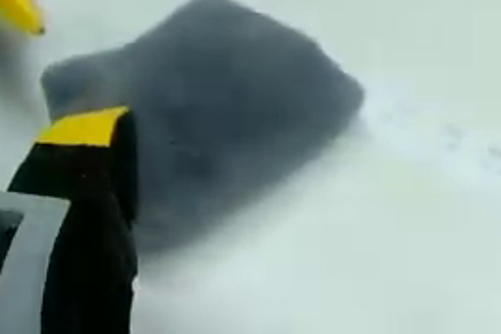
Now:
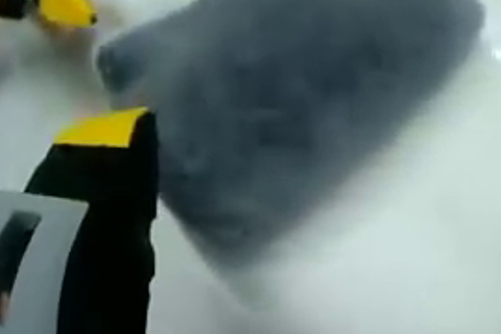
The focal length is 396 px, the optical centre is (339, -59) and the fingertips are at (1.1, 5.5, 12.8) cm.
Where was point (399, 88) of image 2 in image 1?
[289, 145]
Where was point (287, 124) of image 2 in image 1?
[202, 158]
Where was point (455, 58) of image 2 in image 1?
[337, 129]
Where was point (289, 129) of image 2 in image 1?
[203, 162]
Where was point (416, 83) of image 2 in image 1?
[302, 143]
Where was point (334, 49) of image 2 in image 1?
[243, 108]
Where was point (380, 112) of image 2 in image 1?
[274, 161]
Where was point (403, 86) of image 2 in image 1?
[292, 144]
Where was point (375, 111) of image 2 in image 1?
[270, 159]
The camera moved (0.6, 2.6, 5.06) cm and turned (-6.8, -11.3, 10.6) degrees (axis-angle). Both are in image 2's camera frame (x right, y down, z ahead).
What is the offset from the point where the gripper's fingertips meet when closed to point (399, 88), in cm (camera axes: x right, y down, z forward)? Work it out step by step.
In image 1: (289, 145)
Lens distortion: too large to triangulate
Depth ≈ 17.2 cm
Right of the camera ≈ 2.7 cm
Down from the camera ≈ 6.8 cm
Offset = (right, down, depth) − fingertips = (2.7, 6.8, 17.2) − (1.1, 5.5, 12.8) = (1.6, 1.3, 4.4) cm
If I closed now, would that point be between the fingertips? no
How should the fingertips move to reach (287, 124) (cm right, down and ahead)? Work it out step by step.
In image 1: (202, 158)
Lens distortion: too large to triangulate
Depth ≈ 15.3 cm
Right of the camera ≈ -2.2 cm
Down from the camera ≈ 7.7 cm
Offset = (right, down, depth) − fingertips = (-2.2, 7.7, 15.3) − (1.1, 5.5, 12.8) = (-3.3, 2.2, 2.5) cm
If I closed now, would that point be between the fingertips? no
